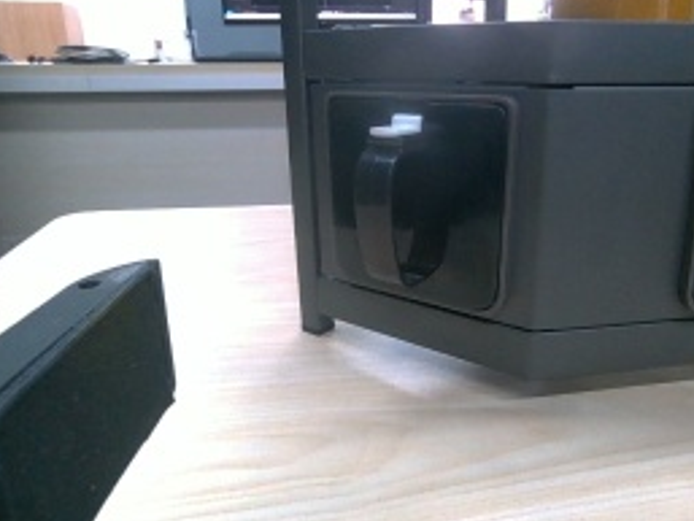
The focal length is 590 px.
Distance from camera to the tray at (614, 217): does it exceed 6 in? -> yes
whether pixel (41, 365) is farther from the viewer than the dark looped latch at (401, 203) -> no
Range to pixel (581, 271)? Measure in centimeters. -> 25 cm
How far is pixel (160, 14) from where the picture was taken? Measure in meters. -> 3.47 m
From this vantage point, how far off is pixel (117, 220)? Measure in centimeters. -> 60 cm
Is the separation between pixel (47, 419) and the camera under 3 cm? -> no
